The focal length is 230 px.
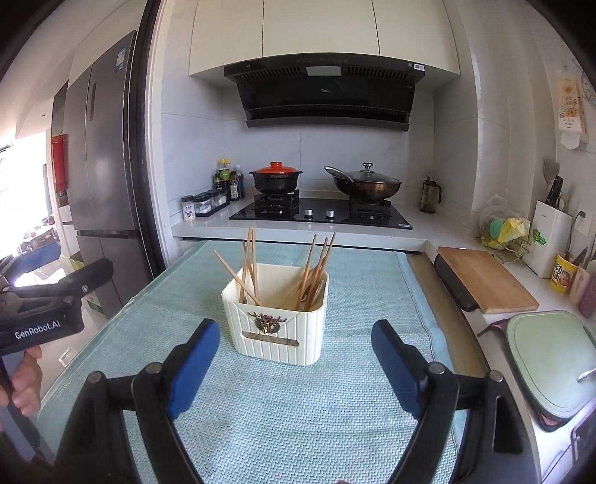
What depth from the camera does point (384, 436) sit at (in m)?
0.232

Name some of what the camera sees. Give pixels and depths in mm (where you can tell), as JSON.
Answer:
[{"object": "black glass hob", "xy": [320, 215]}, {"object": "ribbed cream plastic utensil box", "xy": [275, 319], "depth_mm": 324}]

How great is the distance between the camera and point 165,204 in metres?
0.846

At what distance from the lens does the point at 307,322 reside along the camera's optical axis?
0.317 m

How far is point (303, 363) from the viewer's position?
362 millimetres

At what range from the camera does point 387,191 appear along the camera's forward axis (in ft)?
2.900

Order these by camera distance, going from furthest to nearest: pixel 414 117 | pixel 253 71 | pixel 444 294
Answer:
1. pixel 414 117
2. pixel 253 71
3. pixel 444 294

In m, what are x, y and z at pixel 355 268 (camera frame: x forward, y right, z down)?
(0.671, 0.184, 0.034)

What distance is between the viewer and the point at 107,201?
85.6cm

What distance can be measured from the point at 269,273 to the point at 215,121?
3.772ft

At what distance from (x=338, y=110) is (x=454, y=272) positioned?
0.954 meters

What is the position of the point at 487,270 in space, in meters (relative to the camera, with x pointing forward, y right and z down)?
(0.469, 0.538, 0.036)

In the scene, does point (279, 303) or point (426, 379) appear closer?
point (426, 379)

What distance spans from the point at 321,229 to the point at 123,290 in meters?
1.218

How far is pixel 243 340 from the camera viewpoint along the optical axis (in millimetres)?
366

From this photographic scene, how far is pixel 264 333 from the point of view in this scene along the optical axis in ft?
1.133

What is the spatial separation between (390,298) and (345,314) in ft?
0.440

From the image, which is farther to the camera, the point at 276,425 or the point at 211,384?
the point at 211,384
